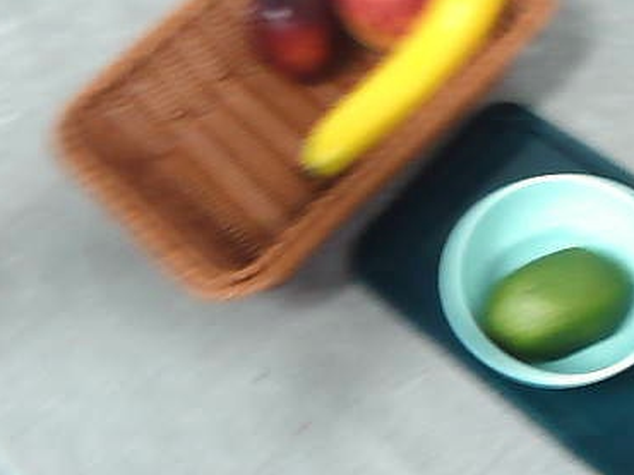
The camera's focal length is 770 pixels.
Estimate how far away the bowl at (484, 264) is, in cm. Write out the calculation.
Actual span ~ 12.1 cm
Edges: (564, 174), (564, 388)
Span in the image = 388 - 174 = 214 px
Distance = focal length * actual span / span in the image = 770 * 12.1 / 214 = 43.5 cm
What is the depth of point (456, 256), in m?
0.424
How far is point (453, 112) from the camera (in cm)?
46.1
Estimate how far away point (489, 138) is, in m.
0.511
